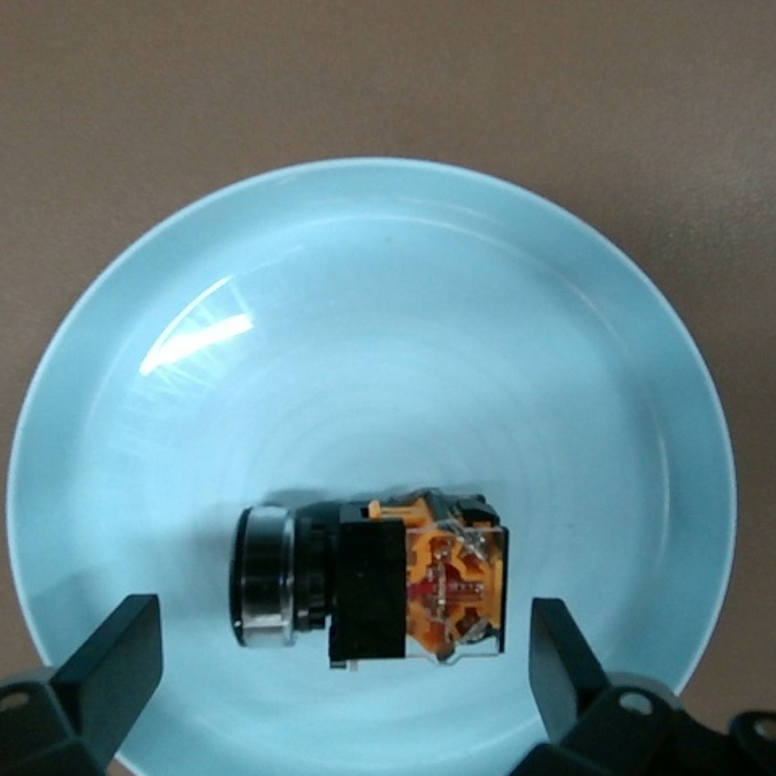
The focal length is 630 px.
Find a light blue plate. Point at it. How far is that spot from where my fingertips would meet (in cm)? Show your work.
Where the fingertips would meet: at (345, 631), depth ≈ 16.4 cm
Light blue plate: at (353, 327), depth ≈ 16.6 cm
Ahead = object depth - fingertip depth = 16.6 - 16.4 = 0.2 cm
Right of the fingertips ≈ 0.2 cm
Down from the fingertips ≈ -8.0 cm
Total distance = sqrt(ahead^2 + right^2 + down^2) = sqrt(0.2^2 + 0.2^2 + (-8.0)^2) = 8.0 cm
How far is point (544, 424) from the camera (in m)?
0.17
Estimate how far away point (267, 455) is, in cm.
17.2
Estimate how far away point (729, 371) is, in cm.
17.5
